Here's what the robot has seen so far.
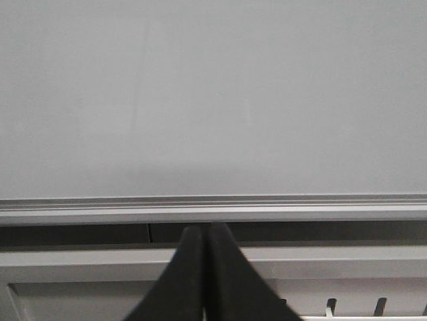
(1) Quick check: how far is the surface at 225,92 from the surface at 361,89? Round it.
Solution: 3 in
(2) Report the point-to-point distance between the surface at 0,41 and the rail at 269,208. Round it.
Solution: 7 in
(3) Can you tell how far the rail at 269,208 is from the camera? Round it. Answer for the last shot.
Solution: 10 in
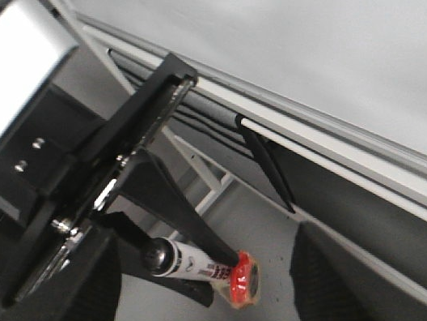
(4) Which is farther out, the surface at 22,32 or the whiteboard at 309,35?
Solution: the whiteboard at 309,35
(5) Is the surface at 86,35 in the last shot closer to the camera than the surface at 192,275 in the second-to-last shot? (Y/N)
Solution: N
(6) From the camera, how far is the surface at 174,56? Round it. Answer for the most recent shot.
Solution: 8 in
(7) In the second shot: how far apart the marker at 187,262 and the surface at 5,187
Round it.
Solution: 4 in
